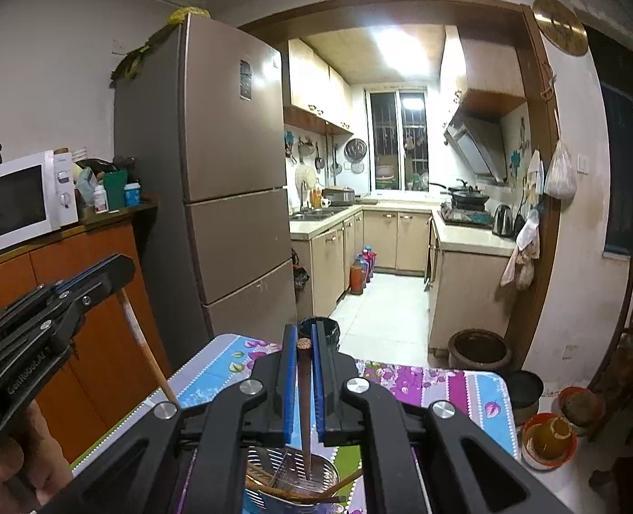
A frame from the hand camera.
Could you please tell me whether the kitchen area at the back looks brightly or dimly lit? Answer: It looks brightly lit, with a glowing light on the ceiling.
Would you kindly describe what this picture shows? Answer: It shows a home interior with black gripper jaws in front of a table with a colourful cloth, a tall fridge and a microwave to the left, and a kitchen with pale cabinets behind.
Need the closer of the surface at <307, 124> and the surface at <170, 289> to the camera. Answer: The surface at <170, 289>.
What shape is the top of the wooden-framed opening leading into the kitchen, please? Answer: The top of the opening is curved like an arch.
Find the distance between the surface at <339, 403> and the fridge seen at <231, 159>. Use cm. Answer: 96 centimeters.
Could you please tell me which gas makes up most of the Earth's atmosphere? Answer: Nitrogen
